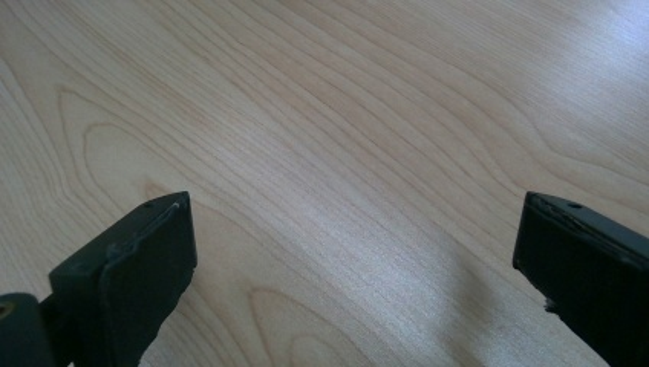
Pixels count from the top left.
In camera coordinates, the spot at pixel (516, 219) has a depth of 120 millimetres.
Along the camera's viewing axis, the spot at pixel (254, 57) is 158 millimetres out.
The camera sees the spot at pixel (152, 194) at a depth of 124 millimetres.
